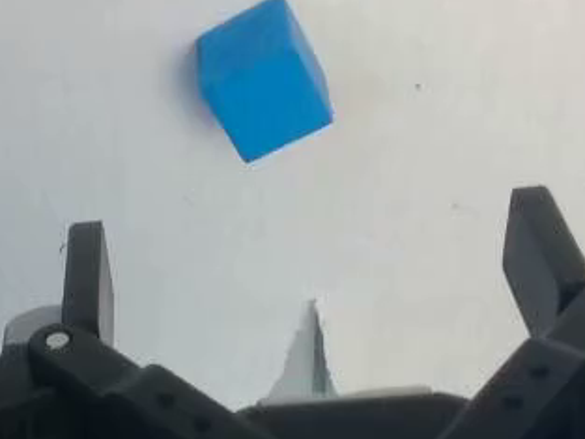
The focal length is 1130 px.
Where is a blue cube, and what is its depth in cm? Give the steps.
Pixel: (264, 79)
Edge pixels: (228, 19), (291, 142)
Span in pixels = √((291 − 228)² + (142 − 19)²) = 138 px
Physical span ≈ 6.8 cm
Distance from the camera = focal length × physical span / span in pixels = 1130 × 6.8 / 138 = 55.7 cm
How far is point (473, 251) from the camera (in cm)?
66.9
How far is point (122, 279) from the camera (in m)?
0.686
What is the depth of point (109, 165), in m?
0.629
